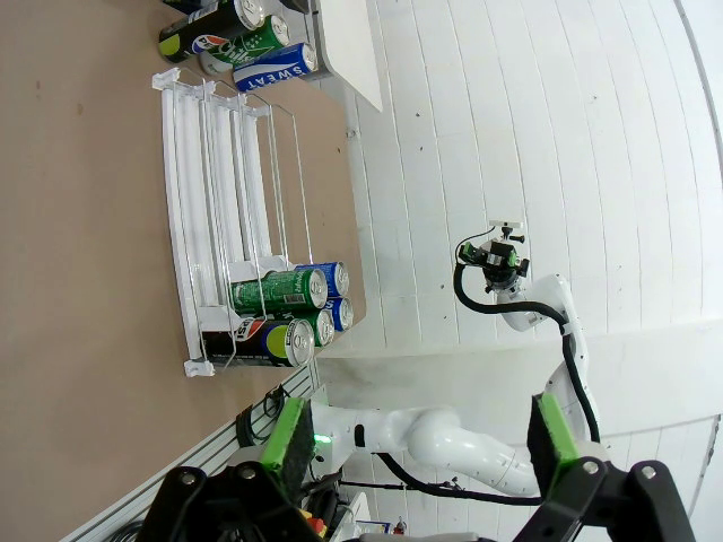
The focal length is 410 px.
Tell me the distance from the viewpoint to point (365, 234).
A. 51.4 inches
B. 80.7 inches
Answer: B. 80.7 inches
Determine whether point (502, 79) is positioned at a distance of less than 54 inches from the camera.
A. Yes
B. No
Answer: B. No
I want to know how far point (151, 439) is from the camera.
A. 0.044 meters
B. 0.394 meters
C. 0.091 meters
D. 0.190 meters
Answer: B. 0.394 meters
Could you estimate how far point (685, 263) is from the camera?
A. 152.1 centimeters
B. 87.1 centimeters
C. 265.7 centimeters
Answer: A. 152.1 centimeters
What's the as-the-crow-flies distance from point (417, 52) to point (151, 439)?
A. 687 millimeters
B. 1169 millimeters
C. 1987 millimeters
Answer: C. 1987 millimeters
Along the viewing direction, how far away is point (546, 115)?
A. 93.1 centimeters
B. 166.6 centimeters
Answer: B. 166.6 centimeters
